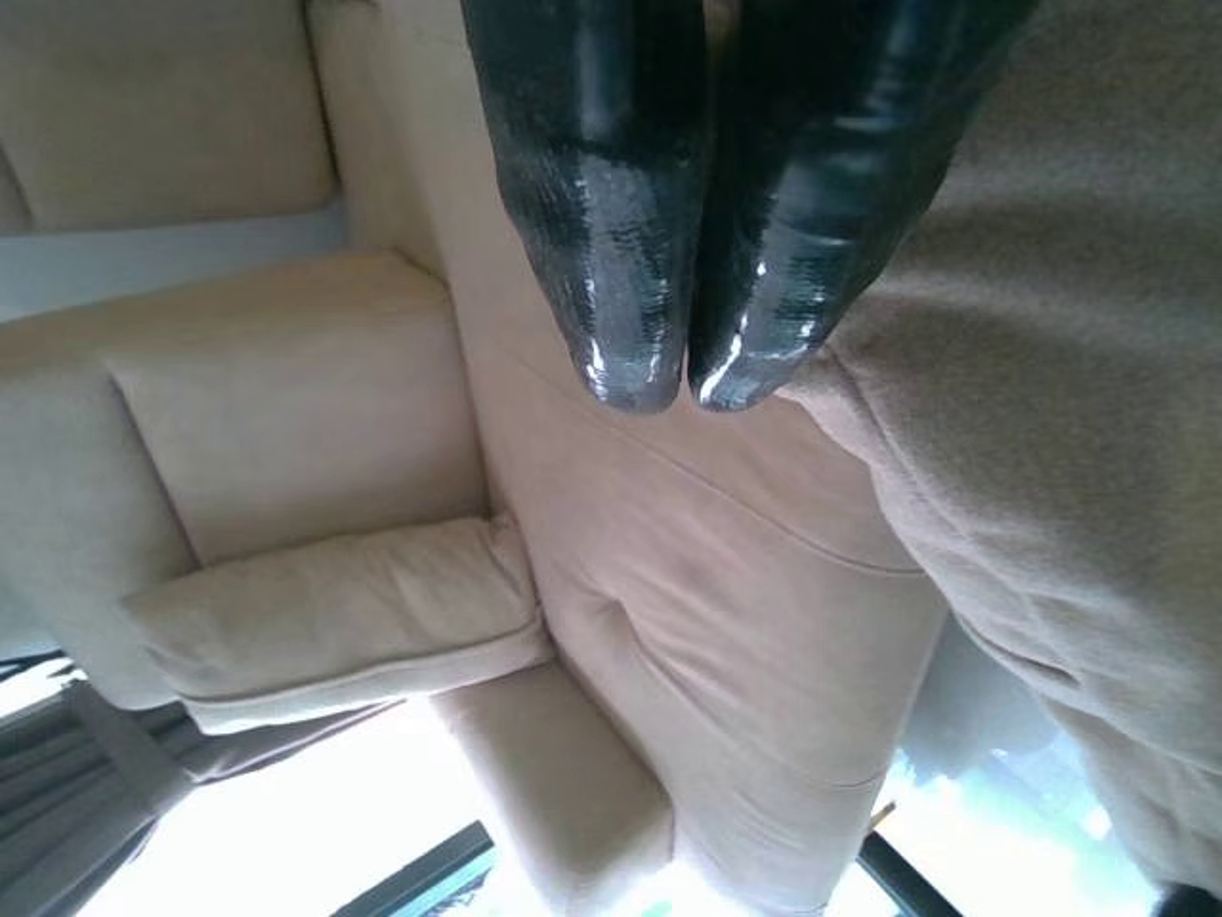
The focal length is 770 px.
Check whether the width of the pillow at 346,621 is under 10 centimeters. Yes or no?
no
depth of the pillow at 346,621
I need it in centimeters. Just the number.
93.3
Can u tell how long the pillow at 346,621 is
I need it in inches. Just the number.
18.2
